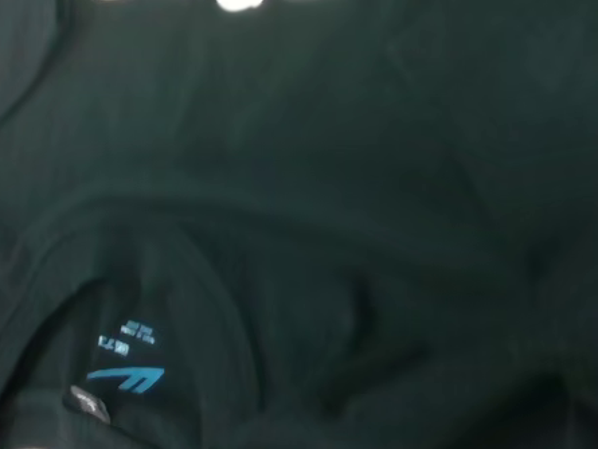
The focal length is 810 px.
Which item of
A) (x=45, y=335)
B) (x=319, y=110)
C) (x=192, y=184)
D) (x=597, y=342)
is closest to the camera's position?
(x=597, y=342)

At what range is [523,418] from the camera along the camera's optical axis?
208 millimetres

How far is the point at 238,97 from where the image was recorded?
0.289 m

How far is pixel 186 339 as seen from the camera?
295mm

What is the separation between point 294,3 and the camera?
0.898 feet

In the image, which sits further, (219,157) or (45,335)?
(45,335)

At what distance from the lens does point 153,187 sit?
315mm

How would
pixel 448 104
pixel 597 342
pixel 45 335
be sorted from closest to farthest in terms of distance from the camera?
pixel 597 342
pixel 448 104
pixel 45 335

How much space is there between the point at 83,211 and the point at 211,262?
0.266 feet

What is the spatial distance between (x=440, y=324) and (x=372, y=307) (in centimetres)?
2.4

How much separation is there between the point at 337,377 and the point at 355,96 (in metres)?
0.087

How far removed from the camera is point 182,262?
30.1 centimetres

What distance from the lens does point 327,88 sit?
26.1cm

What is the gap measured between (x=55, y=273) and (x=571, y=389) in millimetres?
230

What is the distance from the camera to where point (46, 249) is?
35.9cm

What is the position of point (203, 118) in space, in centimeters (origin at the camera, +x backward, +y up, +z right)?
(-30.0, 3.9, -3.5)

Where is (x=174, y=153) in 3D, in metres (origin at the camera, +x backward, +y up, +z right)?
(-0.309, 0.027, -0.047)

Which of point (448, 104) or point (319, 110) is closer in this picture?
point (448, 104)

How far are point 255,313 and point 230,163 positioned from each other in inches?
2.14

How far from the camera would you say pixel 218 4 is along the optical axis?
0.984 feet

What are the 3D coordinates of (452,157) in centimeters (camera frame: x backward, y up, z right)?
(-22.7, 1.9, 4.3)

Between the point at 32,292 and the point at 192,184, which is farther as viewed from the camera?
the point at 32,292
